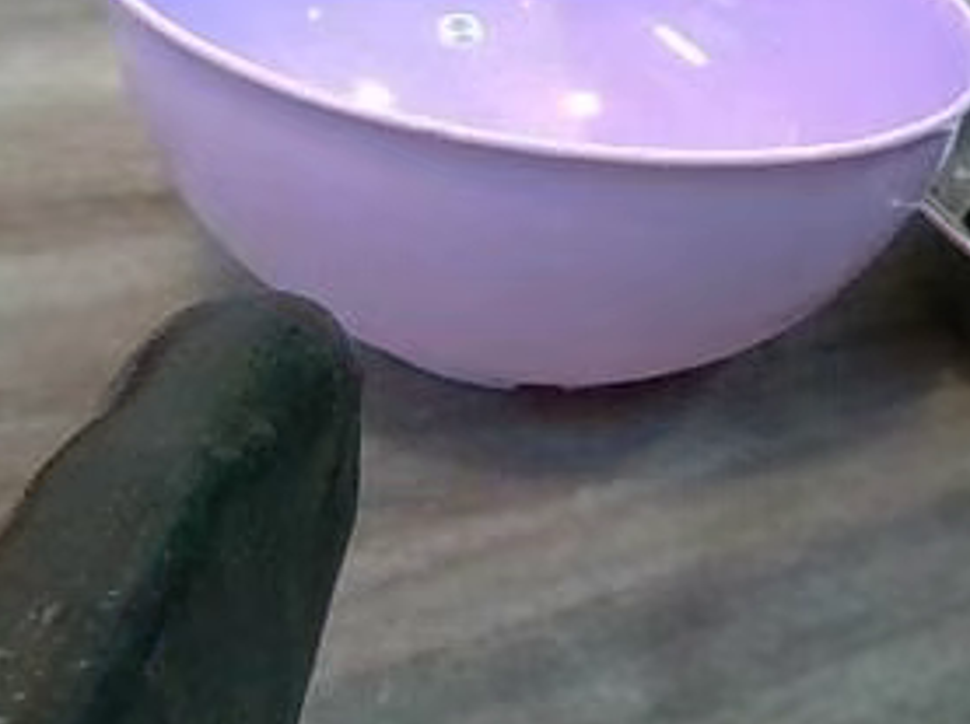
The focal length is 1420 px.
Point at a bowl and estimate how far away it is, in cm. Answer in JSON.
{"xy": [534, 85], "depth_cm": 29.0}
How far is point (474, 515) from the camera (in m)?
0.206
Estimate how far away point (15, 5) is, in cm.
33.0
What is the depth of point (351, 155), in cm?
17.6
